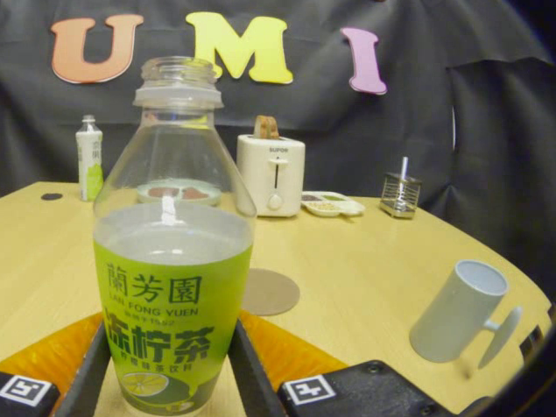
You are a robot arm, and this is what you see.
depth at the spot at column 67, row 272: 25.0 cm.
camera-to-spot at column 293, row 247 distance: 43.9 cm.
d(the spot at column 67, row 272, the spot at column 270, row 3): 103.8 cm.
camera range to the spot at column 45, row 88: 54.5 cm.
nearer the camera, the spot at column 159, row 339 or the spot at column 145, row 50: The spot at column 159, row 339.
the spot at column 270, row 3 depth from viewpoint: 71.9 cm.
distance camera to the spot at column 348, row 82: 86.0 cm.
